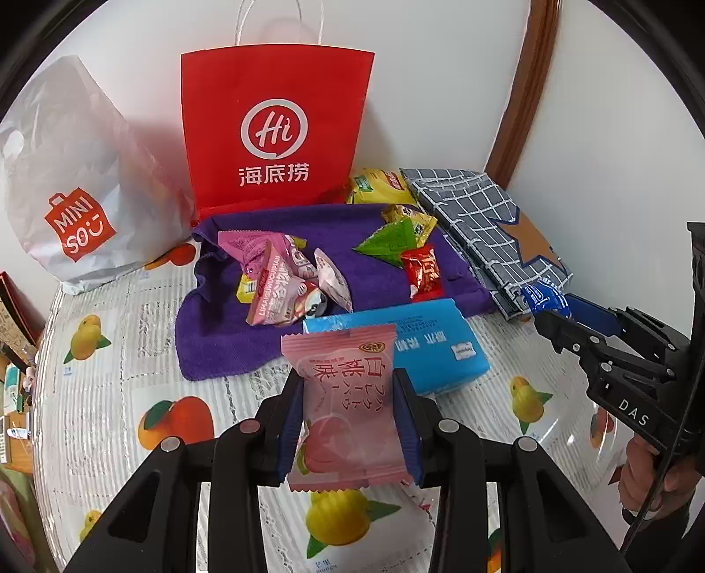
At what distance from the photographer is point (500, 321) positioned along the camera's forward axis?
1.105ft

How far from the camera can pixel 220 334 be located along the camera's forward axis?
0.224 m

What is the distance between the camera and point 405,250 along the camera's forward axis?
1.098ft

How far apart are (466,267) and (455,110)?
0.401 meters

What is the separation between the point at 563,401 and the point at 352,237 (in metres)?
0.387

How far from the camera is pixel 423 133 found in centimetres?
47.4

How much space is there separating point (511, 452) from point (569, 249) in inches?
25.98

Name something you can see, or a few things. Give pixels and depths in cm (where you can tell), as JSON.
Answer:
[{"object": "blue tissue pack", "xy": [436, 344], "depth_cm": 22.3}, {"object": "pink peach-flavour snack packet", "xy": [348, 423], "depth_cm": 9.5}, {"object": "purple towel", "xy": [220, 335], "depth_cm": 22.1}, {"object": "white Miniso bag", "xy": [75, 199]}, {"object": "red paper bag", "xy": [273, 132], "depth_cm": 27.7}]

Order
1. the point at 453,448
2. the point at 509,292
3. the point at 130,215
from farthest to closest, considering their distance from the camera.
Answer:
the point at 509,292
the point at 130,215
the point at 453,448

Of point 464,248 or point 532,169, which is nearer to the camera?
point 464,248

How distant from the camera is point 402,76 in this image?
1.174 ft

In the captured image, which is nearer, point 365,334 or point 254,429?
point 254,429

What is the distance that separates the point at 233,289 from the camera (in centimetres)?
29.8

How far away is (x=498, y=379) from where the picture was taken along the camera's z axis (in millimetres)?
276

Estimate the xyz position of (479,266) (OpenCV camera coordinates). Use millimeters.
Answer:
(197, -61, 367)

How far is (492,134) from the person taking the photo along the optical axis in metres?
0.518

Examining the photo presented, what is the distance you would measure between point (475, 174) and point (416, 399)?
0.589 meters

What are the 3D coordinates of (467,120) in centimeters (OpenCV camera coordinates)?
(27.7, -43.0, 47.0)
